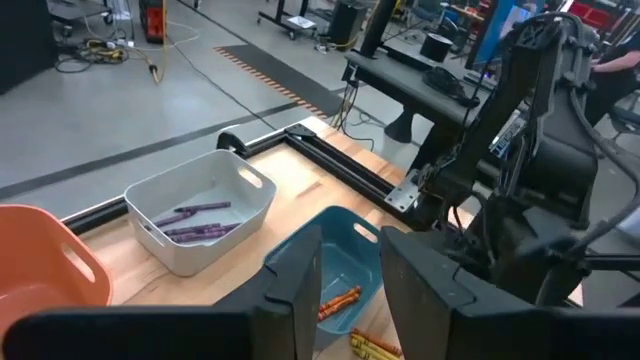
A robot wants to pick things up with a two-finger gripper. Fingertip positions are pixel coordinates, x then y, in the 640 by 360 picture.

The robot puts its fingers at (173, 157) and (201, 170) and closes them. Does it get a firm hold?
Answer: No

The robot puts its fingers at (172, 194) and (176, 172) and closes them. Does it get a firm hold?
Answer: No

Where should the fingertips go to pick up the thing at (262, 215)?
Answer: [[126, 237], [161, 224]]

